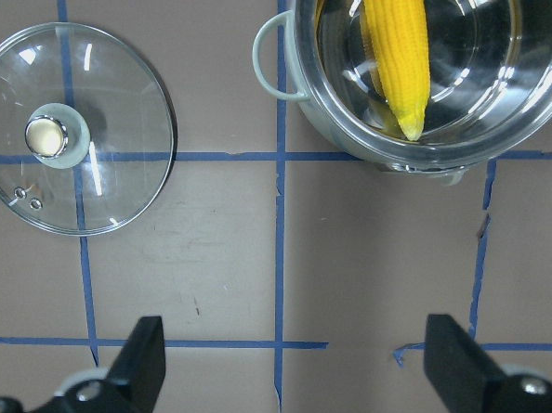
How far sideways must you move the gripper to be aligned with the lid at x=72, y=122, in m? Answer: 0.217 left
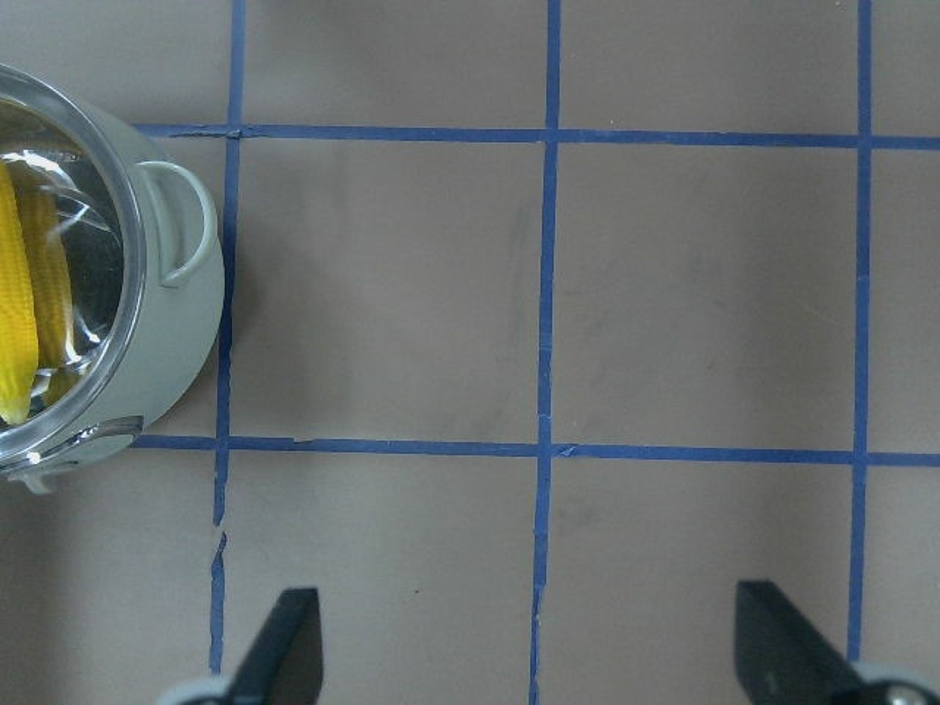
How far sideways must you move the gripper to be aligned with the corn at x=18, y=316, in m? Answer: 0.312 left
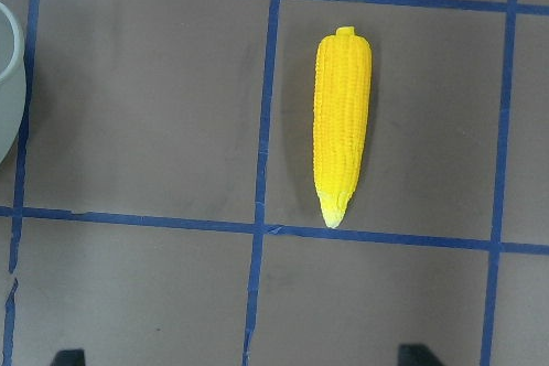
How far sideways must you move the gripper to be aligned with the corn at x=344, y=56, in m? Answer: 0.117 right
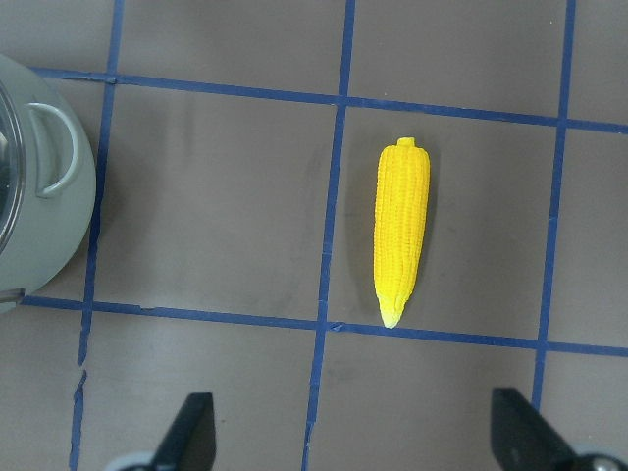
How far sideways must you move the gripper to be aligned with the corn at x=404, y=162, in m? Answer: 0.071 right
